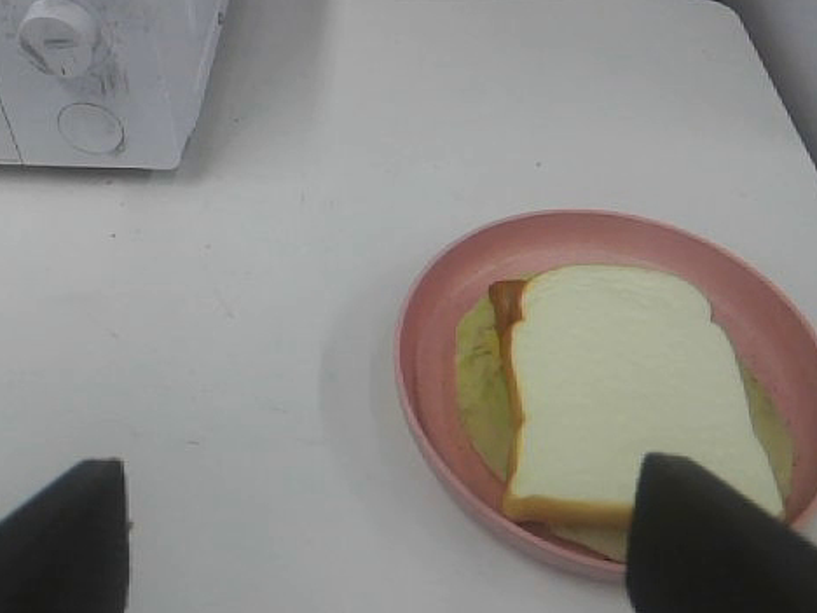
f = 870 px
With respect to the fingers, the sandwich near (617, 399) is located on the right.
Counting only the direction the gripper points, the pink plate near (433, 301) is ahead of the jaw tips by 30.1cm.
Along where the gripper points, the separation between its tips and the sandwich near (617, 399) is 21.8cm.
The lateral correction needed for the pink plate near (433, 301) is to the right.
